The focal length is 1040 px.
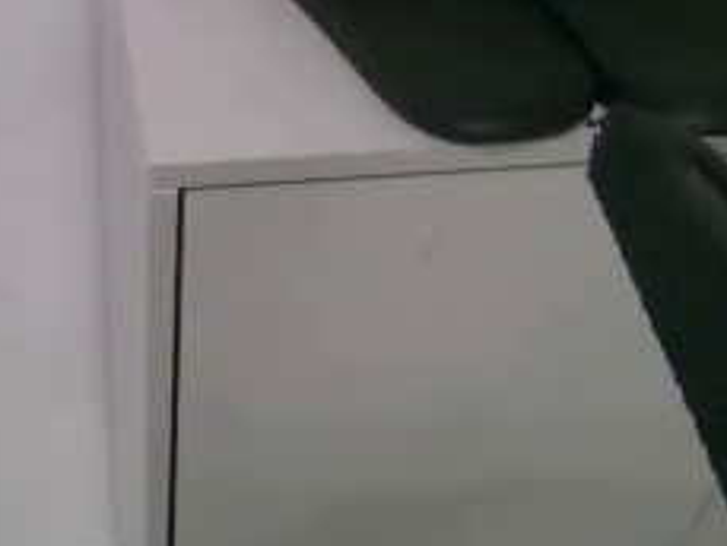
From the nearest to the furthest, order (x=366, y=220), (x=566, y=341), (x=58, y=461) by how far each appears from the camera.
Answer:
(x=366, y=220) → (x=566, y=341) → (x=58, y=461)

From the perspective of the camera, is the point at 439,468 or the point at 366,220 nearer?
the point at 366,220

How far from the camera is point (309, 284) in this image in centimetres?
37.4

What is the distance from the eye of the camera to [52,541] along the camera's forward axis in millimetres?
971

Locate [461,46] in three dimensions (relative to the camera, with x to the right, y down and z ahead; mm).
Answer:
(33, -81, 374)

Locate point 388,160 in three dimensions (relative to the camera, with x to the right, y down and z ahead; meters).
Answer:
(0.007, -0.037, 0.346)

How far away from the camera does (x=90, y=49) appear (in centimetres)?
62.5

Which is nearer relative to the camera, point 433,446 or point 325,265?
point 325,265

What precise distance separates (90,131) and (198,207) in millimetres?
365

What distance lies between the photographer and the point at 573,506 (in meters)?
0.54

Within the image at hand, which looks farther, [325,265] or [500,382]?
[500,382]

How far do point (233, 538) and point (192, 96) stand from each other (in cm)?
22.5

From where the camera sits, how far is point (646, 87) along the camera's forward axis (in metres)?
0.37

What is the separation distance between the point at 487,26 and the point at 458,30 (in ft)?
0.04

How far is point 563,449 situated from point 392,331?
0.436ft

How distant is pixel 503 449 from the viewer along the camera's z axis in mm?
488

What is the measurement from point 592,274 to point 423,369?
7.3 centimetres

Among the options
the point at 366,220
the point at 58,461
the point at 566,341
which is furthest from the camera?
the point at 58,461

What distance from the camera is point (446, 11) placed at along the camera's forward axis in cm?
39.1

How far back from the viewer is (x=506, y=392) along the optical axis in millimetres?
457

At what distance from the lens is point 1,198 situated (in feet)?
2.24

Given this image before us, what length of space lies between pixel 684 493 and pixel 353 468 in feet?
0.61

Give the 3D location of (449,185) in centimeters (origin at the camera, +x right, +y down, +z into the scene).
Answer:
(2.7, -3.0, 36.2)
